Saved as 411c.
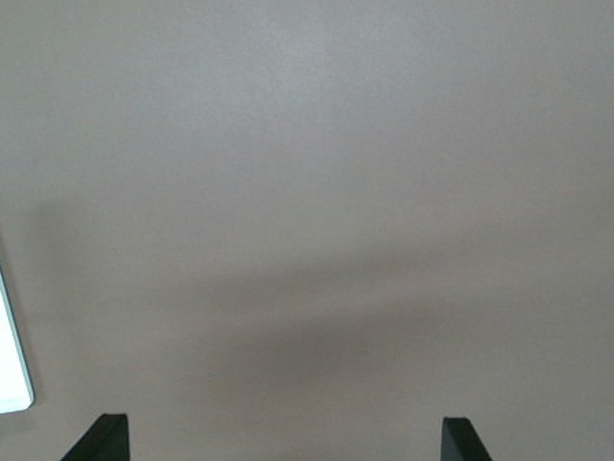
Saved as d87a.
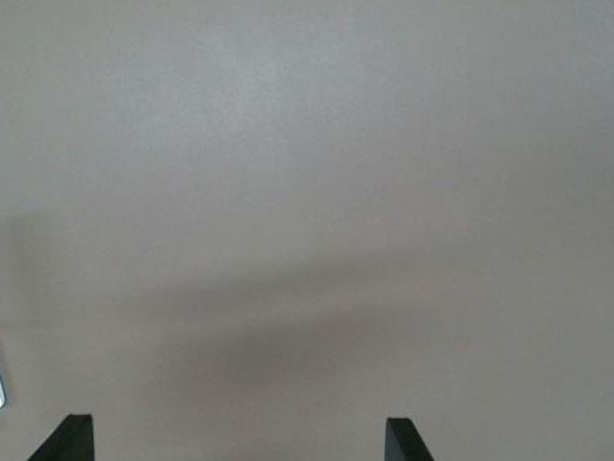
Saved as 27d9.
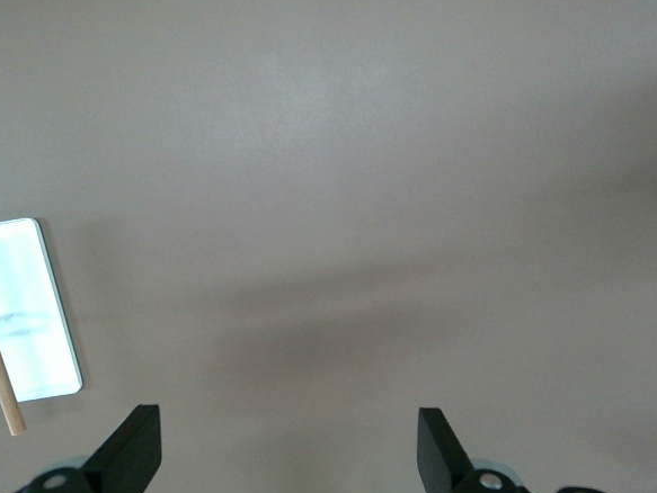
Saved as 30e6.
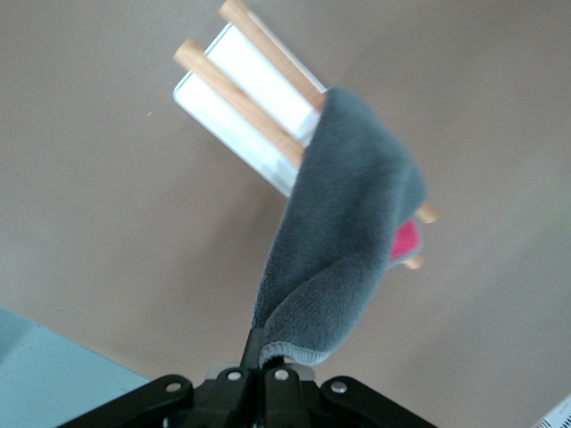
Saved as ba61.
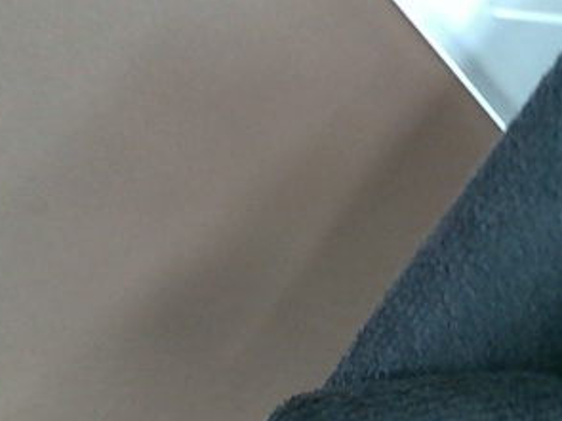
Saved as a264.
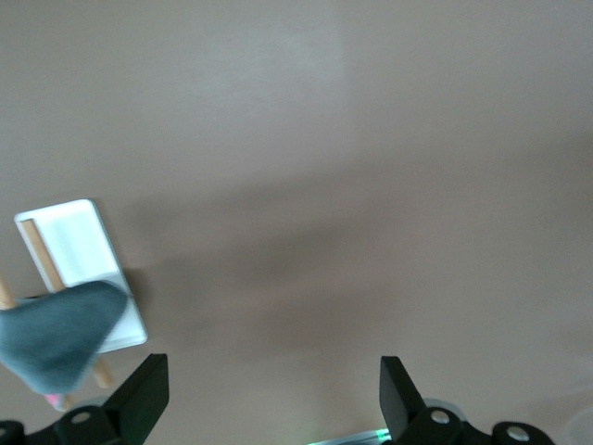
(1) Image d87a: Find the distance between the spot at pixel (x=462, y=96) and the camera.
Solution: Maybe 54.6 cm.
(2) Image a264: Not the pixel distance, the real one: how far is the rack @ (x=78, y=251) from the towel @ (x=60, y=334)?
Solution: approx 13.8 cm
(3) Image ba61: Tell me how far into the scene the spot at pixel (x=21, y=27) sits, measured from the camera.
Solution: Approximately 25.8 cm.
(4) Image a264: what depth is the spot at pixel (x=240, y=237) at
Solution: Depth: 52.9 cm.
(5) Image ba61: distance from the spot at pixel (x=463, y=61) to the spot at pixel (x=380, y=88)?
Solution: Just about 3.3 cm.
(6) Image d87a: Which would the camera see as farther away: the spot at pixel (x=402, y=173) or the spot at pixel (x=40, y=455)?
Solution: It would be the spot at pixel (x=402, y=173).
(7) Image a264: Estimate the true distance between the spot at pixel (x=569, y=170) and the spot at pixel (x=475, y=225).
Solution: I get 16.0 cm.
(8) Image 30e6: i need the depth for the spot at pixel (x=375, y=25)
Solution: It's about 33.8 cm away.
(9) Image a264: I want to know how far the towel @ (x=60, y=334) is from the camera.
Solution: Its depth is about 42.2 cm.
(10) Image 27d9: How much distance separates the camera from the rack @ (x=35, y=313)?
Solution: It's about 56.0 cm away.
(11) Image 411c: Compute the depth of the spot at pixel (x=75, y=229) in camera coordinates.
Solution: Somewhere near 56.4 cm.
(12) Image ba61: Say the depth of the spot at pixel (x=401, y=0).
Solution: It's about 26.4 cm away.
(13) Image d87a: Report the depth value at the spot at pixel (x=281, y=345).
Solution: Estimated at 57.1 cm.
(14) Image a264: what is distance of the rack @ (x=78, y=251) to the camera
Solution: Roughly 51.8 cm.
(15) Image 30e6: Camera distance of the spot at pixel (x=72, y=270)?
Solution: I'd say 36.2 cm.
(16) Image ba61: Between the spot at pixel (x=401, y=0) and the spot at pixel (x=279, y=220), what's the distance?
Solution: Around 9.3 cm.
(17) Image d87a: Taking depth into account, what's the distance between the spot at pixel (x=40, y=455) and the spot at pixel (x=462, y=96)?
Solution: Close to 52.7 cm.
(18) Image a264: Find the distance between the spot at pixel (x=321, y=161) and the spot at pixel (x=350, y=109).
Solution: Looks like 8.0 cm.
